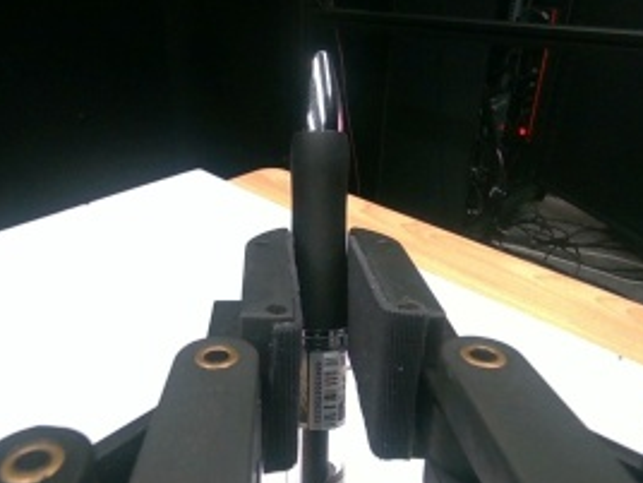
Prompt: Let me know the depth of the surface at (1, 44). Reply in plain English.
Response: The camera is separated from the surface at (1, 44) by 29.0 inches.

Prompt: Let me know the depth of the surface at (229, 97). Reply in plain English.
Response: The camera is separated from the surface at (229, 97) by 44.8 inches.

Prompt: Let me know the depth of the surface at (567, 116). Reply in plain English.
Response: The camera is separated from the surface at (567, 116) by 72.8 inches.

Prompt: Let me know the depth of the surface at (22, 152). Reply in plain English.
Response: The camera is separated from the surface at (22, 152) by 31.4 inches.

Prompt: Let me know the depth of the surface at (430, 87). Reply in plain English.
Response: The camera is separated from the surface at (430, 87) by 60.2 inches.

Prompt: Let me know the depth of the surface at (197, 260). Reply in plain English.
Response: The camera is separated from the surface at (197, 260) by 15.0 inches.

